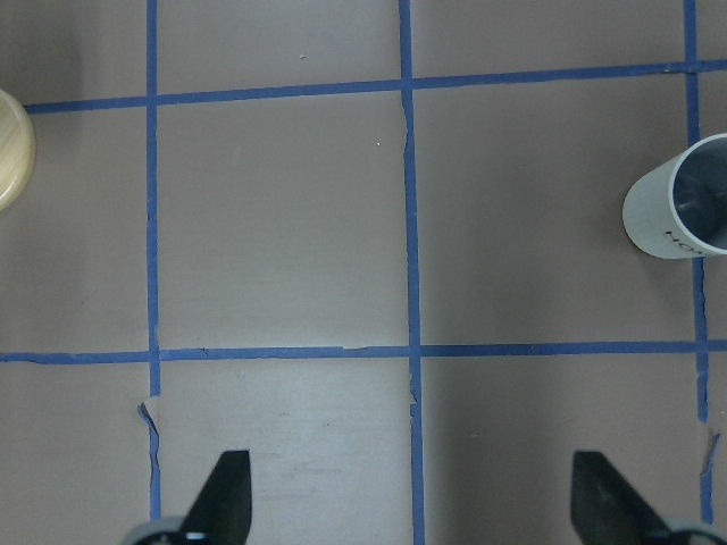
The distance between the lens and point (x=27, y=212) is 0.505 meters.
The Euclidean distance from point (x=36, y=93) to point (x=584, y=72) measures 0.513 meters.
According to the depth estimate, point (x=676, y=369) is 0.447 meters from the camera.
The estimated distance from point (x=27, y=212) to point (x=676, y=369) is 0.610 meters.
